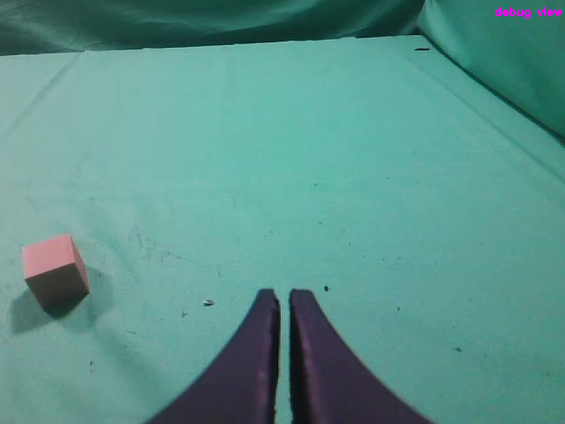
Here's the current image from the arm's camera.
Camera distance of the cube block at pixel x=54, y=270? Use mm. roughly 281 millimetres
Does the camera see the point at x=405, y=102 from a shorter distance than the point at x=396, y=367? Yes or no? no
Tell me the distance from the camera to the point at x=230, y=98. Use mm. roughly 519 millimetres
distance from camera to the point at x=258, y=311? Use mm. roughly 104 millimetres
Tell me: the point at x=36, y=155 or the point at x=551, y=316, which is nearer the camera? the point at x=551, y=316
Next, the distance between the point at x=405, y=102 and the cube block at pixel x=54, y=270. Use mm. roughly 377 millimetres
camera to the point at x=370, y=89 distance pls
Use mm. roughly 511 millimetres
